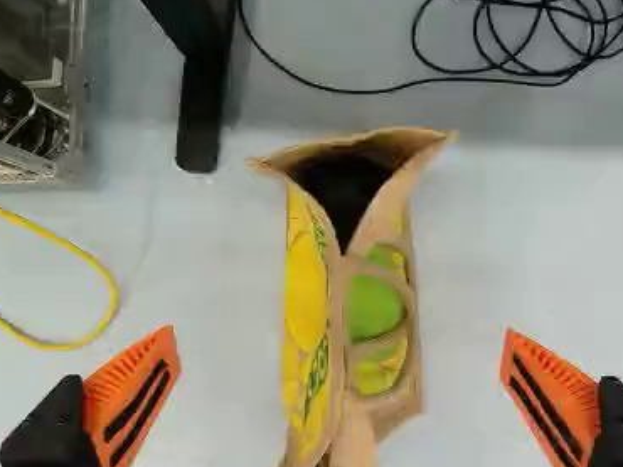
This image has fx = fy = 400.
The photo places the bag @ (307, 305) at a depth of 560 millimetres.
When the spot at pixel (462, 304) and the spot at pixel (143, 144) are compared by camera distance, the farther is the spot at pixel (143, 144).
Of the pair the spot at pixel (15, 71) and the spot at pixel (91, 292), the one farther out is the spot at pixel (91, 292).
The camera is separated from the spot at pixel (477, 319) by 650 millimetres.
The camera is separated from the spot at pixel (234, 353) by 688 millimetres.
